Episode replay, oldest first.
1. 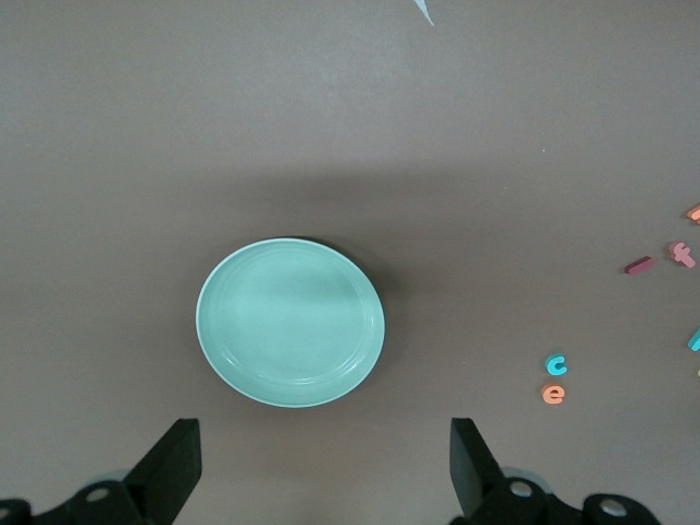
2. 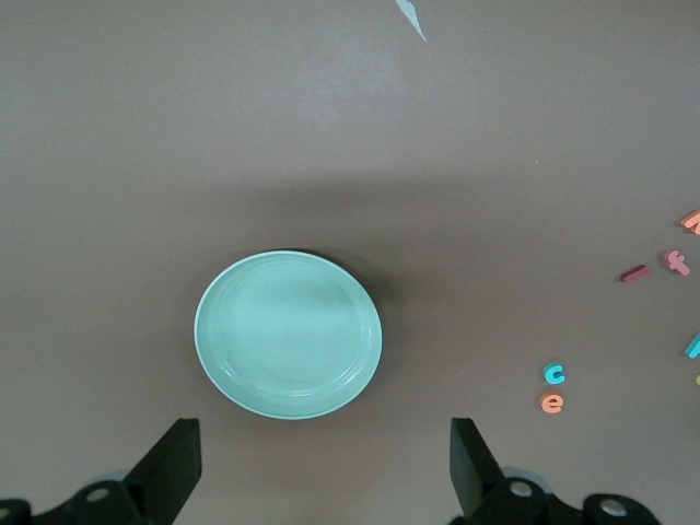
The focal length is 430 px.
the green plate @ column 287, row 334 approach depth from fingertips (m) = 0.303
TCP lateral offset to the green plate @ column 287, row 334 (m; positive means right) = -0.062
